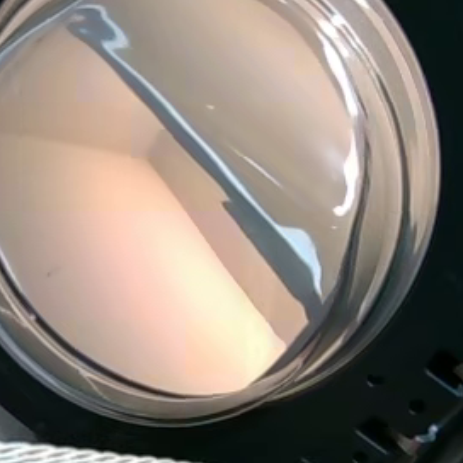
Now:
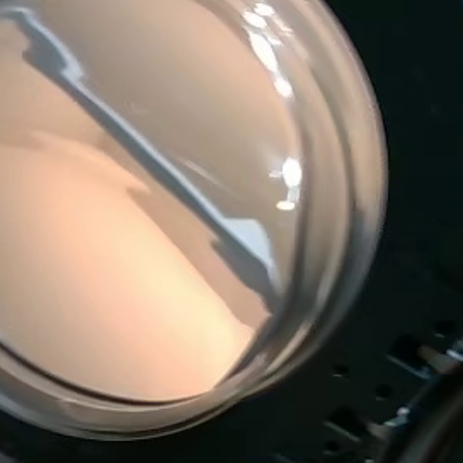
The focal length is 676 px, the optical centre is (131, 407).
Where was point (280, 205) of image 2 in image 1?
[336, 209]
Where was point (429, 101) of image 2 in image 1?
out of view
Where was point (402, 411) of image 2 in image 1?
[433, 428]
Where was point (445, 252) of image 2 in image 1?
out of view
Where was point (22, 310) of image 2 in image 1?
[72, 292]
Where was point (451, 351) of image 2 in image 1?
out of view
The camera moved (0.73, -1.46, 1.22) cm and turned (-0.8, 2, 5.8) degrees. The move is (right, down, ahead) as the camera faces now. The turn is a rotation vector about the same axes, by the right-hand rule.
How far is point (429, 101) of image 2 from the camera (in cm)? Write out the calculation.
Match in image 1: out of view, so can't triangulate
Estimated depth ≈ 32.9 cm
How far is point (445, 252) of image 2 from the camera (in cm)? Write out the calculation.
Match in image 1: out of view, so can't triangulate
Estimated depth ≈ 37.0 cm
